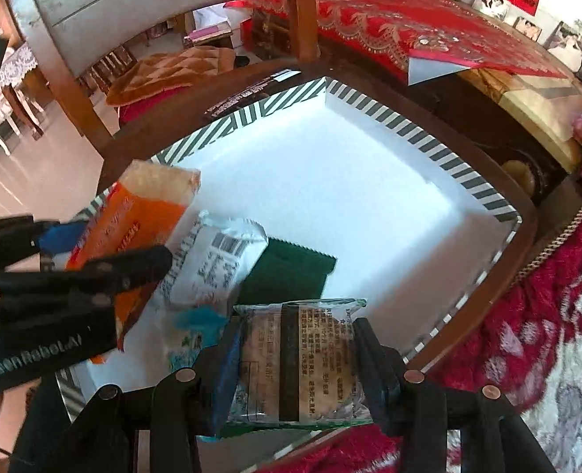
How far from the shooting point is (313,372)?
9.5 centimetres

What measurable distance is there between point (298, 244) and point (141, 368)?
0.461 feet

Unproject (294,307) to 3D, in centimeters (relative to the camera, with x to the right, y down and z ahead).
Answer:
(0.1, 3.1, 11.5)

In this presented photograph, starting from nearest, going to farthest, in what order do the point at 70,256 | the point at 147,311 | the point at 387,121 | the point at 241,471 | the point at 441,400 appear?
1. the point at 441,400
2. the point at 241,471
3. the point at 70,256
4. the point at 147,311
5. the point at 387,121

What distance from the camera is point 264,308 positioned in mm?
117

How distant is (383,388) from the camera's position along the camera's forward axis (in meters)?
0.068

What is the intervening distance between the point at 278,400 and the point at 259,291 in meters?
0.080

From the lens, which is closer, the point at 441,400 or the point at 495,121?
the point at 441,400

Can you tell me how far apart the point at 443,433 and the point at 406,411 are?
0.64 inches

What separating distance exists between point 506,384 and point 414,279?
0.384 ft

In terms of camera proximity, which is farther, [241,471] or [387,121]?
[387,121]

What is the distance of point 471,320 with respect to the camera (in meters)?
0.154

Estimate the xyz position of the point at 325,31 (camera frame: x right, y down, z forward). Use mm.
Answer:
(92, -572, 591)

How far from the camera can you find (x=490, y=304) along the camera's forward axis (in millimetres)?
157

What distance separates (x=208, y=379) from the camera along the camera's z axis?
7.2 cm

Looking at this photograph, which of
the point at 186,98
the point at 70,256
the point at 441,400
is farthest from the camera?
the point at 186,98

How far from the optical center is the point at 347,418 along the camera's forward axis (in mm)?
86

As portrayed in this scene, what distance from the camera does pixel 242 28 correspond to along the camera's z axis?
3.780 ft

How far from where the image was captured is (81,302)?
67 mm

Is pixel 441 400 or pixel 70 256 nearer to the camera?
pixel 441 400

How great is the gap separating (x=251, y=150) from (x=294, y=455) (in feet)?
0.791

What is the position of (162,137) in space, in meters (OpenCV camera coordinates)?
(-0.150, -0.118, 0.277)

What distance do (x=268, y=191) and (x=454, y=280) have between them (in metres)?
0.153
